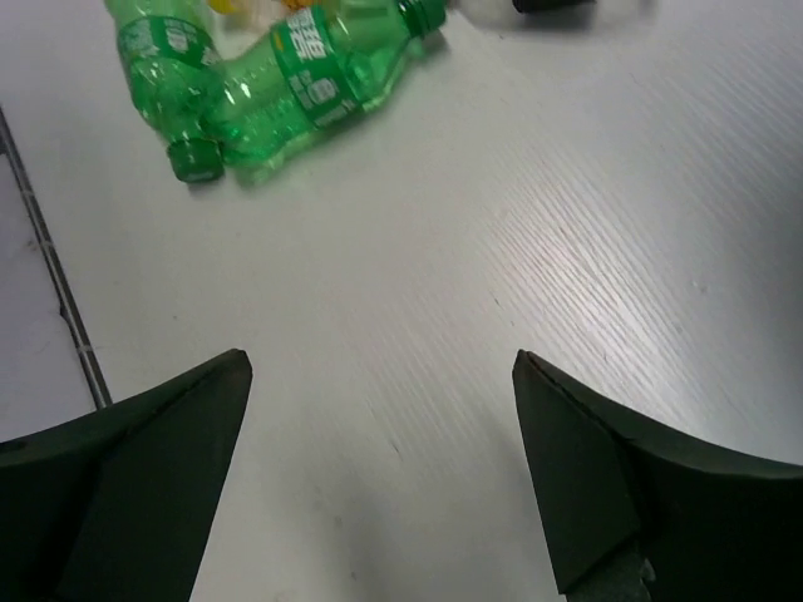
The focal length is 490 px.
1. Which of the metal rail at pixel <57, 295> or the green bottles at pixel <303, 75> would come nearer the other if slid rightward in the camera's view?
the metal rail
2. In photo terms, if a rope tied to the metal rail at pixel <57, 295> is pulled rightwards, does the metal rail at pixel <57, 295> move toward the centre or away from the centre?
toward the centre
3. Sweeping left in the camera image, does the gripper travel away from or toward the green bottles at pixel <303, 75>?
toward
